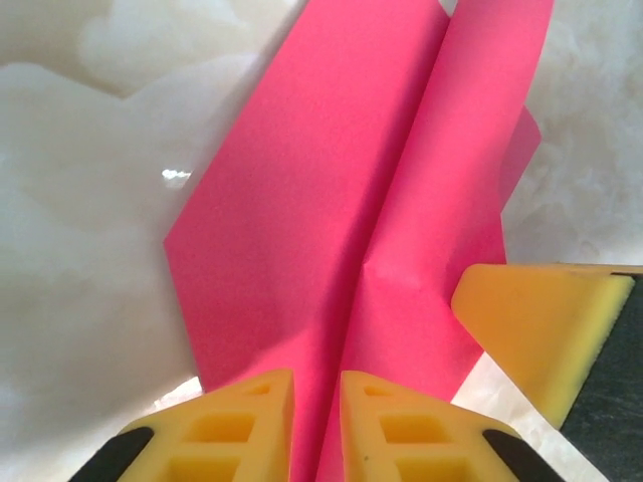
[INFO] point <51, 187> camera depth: 7.9 centimetres
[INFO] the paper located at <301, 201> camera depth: 10.4 centimetres
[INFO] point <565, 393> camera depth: 7.7 centimetres
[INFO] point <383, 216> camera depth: 11.4 centimetres
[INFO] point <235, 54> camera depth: 9.0 centimetres
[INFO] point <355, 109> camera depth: 10.6 centimetres
